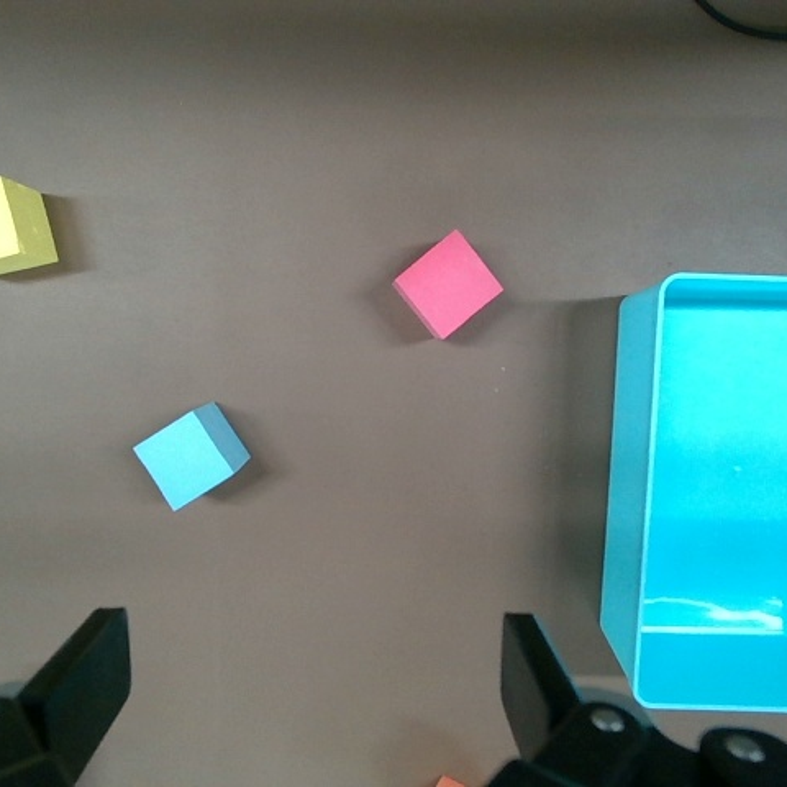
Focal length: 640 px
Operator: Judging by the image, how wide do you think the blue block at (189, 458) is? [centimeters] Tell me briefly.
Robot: The blue block at (189, 458) is roughly 7.4 centimeters across.
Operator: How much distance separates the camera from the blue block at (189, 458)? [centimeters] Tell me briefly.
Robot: The range from the camera to the blue block at (189, 458) is 49.7 centimeters.
